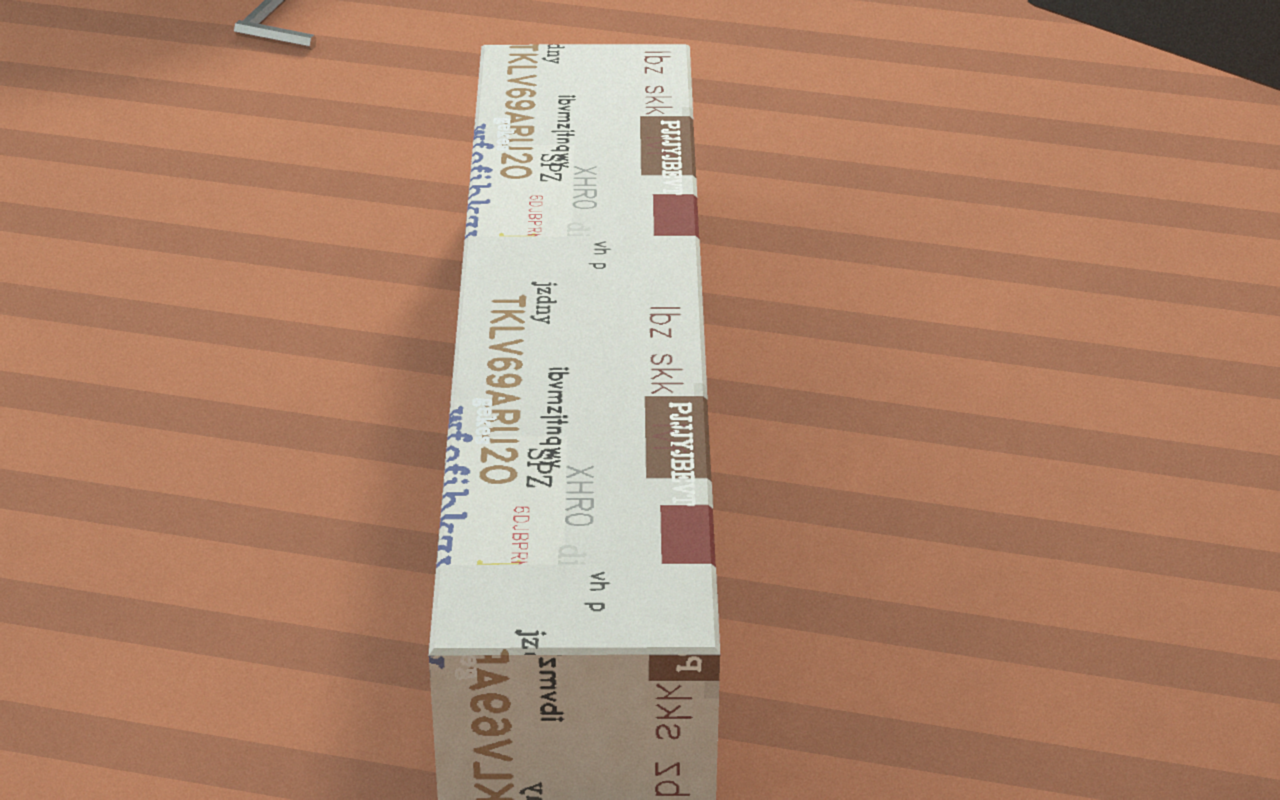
### What's the camera's distance to point [571, 424], in centimeters?
43.2 centimeters

### Camera distance of the box at [578, 443], in centimeters?
42.8 centimeters

### depth of point [429, 585]
Give it in centimeters.
45.5 centimeters

